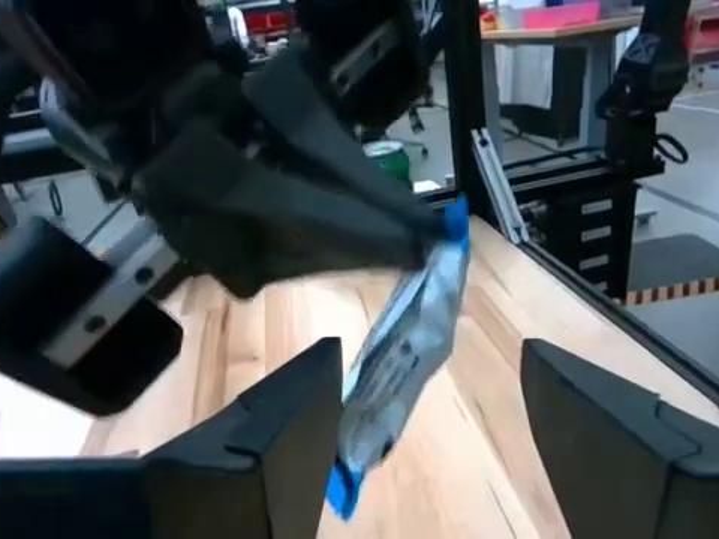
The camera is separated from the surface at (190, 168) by 13.8 centimeters.
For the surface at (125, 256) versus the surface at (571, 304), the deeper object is the surface at (571, 304).
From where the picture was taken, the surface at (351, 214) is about 12.7 centimeters away.
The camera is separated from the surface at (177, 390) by 39.4 centimeters.
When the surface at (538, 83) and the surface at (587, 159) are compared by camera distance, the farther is the surface at (538, 83).
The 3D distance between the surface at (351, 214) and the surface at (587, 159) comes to 68.3 centimeters.
